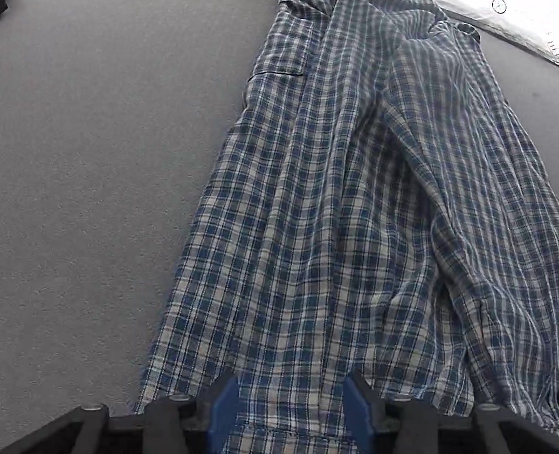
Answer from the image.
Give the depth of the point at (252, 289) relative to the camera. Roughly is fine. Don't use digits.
nineteen centimetres
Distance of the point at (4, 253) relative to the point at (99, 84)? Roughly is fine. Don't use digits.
sixteen centimetres
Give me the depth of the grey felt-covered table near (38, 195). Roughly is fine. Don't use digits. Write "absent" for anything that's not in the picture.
twenty-one centimetres
